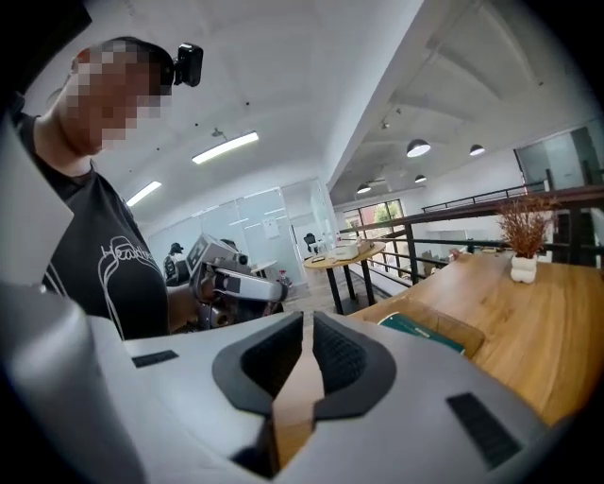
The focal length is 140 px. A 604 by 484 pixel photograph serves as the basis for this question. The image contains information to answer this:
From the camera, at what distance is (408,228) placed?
48.78 inches

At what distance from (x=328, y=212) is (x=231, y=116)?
9.745 ft

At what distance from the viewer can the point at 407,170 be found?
16.894 ft

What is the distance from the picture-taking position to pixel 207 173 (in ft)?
10.622

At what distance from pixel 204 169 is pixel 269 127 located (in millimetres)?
2032

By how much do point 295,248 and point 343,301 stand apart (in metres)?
1.718

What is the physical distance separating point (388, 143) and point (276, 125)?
362.6cm

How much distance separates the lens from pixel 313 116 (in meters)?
2.572

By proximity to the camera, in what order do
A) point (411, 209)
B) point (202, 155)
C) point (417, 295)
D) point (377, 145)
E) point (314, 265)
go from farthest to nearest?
point (411, 209), point (377, 145), point (202, 155), point (314, 265), point (417, 295)

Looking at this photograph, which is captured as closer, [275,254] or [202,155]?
[202,155]

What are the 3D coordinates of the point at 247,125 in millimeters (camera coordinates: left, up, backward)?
(1182, 2469, -2414)

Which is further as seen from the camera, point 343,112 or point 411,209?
point 411,209

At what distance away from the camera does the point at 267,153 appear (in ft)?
10.717

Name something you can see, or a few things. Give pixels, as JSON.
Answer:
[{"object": "holder", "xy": [436, 328]}]

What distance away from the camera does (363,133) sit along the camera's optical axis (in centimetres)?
158.2

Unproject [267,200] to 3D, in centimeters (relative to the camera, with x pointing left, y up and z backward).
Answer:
(88.0, 100.2, -335.5)

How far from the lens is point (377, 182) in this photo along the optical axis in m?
5.303

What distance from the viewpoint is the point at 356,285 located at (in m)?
2.485
